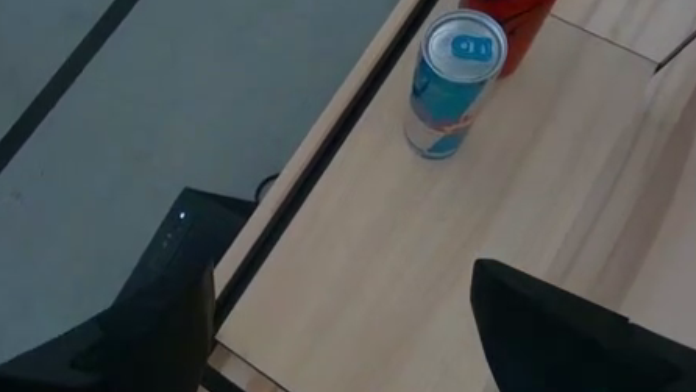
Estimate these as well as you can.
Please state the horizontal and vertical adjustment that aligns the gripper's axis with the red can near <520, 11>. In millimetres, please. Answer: right by 134 millimetres and up by 58 millimetres
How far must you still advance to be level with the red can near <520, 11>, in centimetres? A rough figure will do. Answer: about 28 centimetres
